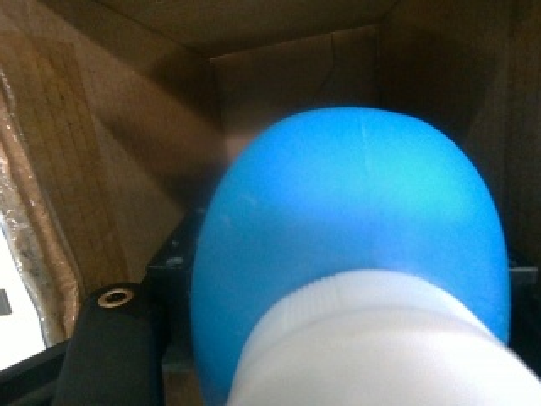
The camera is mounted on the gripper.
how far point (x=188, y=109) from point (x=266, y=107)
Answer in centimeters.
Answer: ~6.3 cm
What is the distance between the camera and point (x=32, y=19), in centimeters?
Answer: ~7.0 cm
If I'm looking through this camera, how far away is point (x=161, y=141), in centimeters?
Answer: ~12.3 cm
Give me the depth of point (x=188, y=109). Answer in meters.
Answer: ~0.154 m
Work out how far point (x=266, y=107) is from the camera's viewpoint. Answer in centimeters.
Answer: ~20.7 cm
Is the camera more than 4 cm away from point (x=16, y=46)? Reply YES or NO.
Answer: YES
